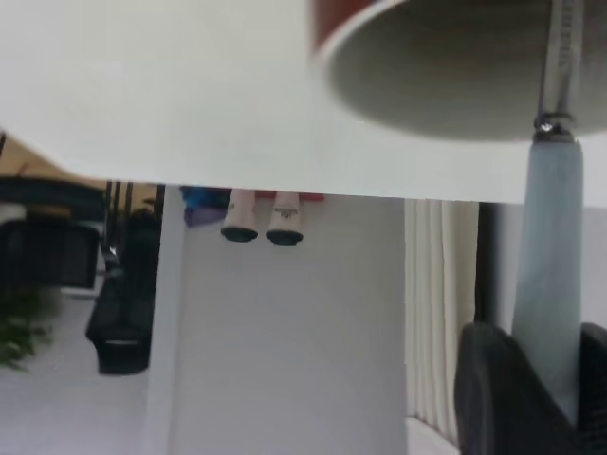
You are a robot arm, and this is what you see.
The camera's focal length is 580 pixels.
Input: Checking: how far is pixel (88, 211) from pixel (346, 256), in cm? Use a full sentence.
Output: The actual distance between pixel (88, 211) and pixel (346, 256) is close to 176.8 centimeters.
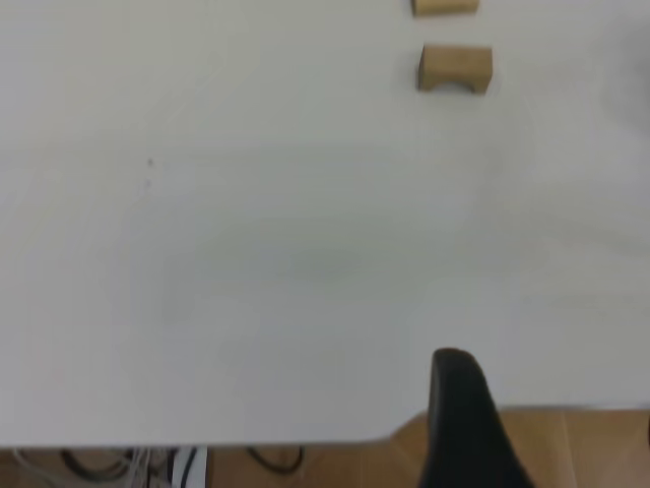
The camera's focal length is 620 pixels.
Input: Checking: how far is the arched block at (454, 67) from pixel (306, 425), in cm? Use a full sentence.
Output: The actual distance between the arched block at (454, 67) and pixel (306, 425) is close to 32.8 centimeters.
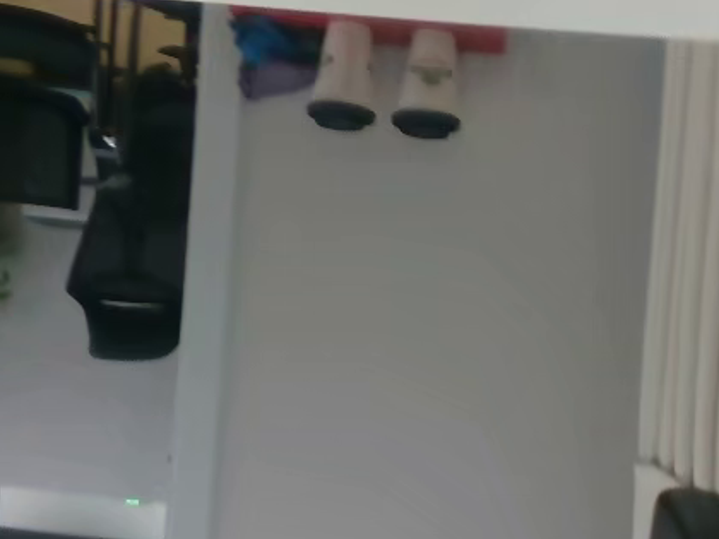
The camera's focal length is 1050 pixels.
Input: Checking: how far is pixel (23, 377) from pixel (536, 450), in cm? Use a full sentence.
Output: The actual distance between pixel (23, 377) and pixel (536, 450) is close to 344.9 centimeters.
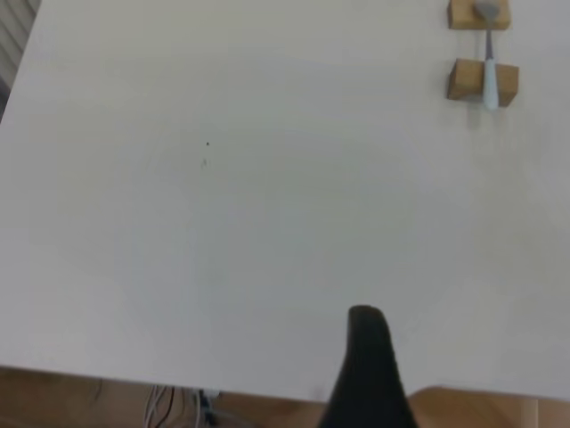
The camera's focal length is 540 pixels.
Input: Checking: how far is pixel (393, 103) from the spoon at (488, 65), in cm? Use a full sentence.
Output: The actual distance between pixel (393, 103) and the spoon at (488, 65) is close to 9.6 centimeters.
